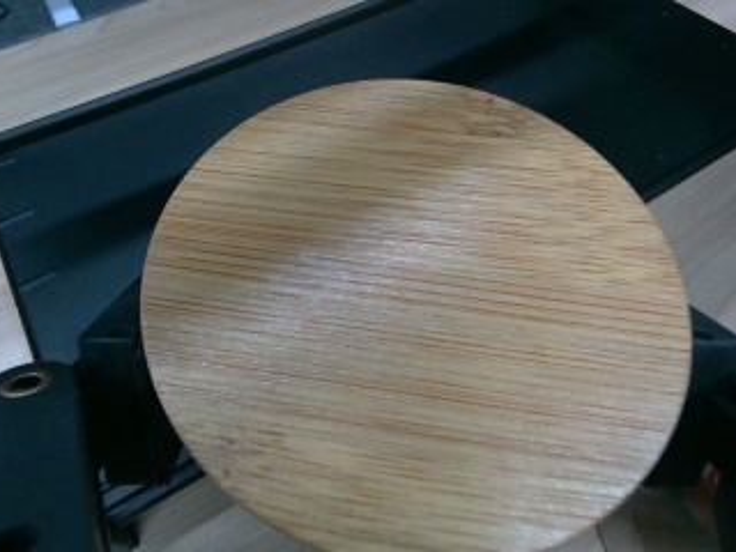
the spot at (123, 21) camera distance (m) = 0.329
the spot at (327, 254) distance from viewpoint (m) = 0.067
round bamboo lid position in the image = (417, 311)
